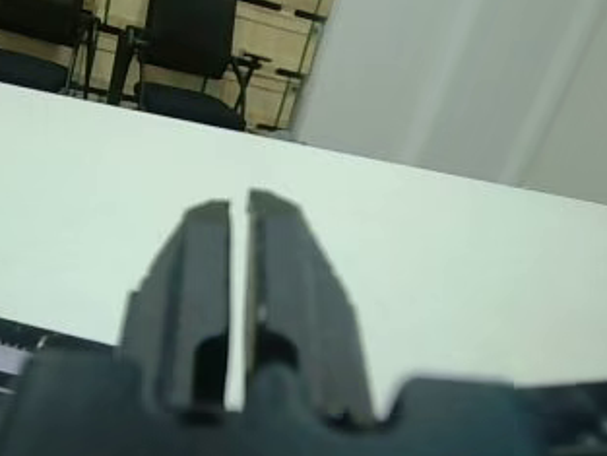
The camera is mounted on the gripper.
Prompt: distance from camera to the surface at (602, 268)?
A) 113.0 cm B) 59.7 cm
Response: B

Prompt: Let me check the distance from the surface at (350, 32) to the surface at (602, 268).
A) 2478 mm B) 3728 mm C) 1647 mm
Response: A

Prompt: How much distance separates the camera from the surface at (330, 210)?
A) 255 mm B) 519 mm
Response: B

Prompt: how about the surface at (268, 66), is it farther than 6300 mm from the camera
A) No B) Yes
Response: A

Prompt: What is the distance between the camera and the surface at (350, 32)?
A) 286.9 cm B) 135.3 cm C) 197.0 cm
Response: A

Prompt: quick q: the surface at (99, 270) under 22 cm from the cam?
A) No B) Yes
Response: A

